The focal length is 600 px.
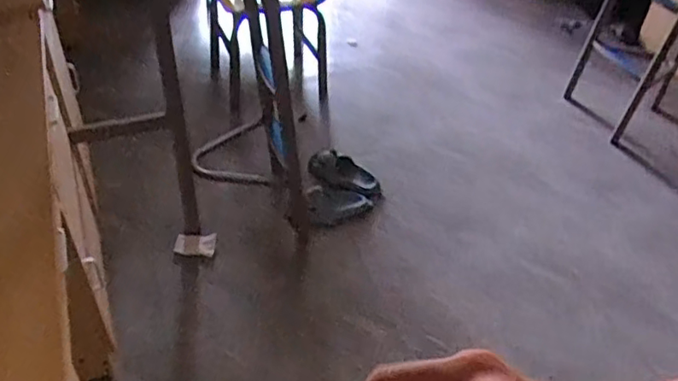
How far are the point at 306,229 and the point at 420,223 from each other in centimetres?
35.1

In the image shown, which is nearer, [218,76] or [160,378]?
[160,378]

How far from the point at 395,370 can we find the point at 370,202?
1.57 metres

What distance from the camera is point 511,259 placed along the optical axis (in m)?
1.67

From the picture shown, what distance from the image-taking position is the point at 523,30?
2.41 metres

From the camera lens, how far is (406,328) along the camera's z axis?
1552mm

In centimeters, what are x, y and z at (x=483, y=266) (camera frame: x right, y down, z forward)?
(39.6, 20.7, 165.5)

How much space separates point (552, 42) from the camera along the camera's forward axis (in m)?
2.38

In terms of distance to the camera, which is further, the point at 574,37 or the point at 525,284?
the point at 574,37

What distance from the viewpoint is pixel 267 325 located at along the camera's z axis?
4.960 feet

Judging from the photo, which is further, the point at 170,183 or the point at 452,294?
the point at 170,183

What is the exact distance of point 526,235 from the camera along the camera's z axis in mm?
1748

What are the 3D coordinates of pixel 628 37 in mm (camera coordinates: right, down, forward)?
(1029, -544, 2147)

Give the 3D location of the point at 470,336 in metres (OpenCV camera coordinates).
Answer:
(0.340, 0.375, 1.557)

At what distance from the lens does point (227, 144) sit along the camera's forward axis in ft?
6.07

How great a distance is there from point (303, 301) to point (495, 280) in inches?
20.40

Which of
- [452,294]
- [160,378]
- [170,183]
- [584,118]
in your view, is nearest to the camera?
[160,378]

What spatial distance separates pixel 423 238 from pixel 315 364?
51.6cm

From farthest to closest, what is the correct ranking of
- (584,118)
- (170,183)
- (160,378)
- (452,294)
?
(584,118) > (170,183) > (452,294) > (160,378)

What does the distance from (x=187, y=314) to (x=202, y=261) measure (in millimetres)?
241

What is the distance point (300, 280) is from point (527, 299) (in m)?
0.60

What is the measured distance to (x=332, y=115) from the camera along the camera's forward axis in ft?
7.43

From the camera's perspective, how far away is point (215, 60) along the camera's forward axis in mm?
2367
